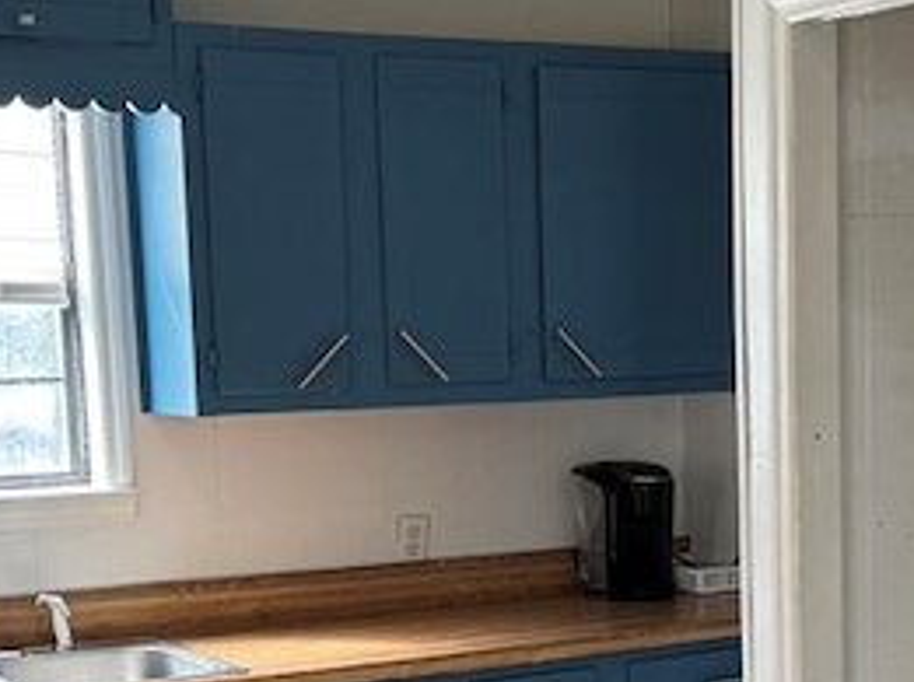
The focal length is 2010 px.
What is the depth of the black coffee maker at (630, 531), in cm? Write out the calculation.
Edge pixels: (624, 459), (624, 603)
Actual size: about 33.6 cm
Size in pixels = 603 - 459 = 144 px
Depth = focal length * actual size / size in pixels = 2010 * 33.6 / 144 = 469.0 cm
